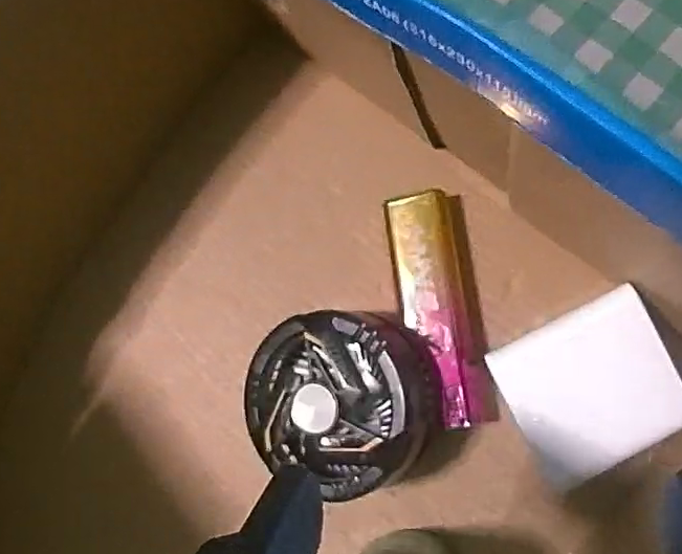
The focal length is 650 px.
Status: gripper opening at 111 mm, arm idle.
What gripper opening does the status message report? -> The reported gripper opening is 111 mm.
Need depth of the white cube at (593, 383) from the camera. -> 17.3 centimeters
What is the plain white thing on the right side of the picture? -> It is a white, box-like object with flat sides and no clear markings.
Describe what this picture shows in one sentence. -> A round black patterned object, a shiny two-tone bar and a white box-like object lie on a brown cardboard-like surface, with a blue-edged item with a green and white checked pattern at the top right.
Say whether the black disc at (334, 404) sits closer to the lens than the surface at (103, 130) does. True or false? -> true
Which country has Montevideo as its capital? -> Uruguay
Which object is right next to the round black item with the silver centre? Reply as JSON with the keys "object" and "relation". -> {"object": "shiny bar fading from gold to pink", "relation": "next to"}
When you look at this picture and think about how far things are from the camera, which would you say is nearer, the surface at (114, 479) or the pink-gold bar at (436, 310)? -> the pink-gold bar at (436, 310)
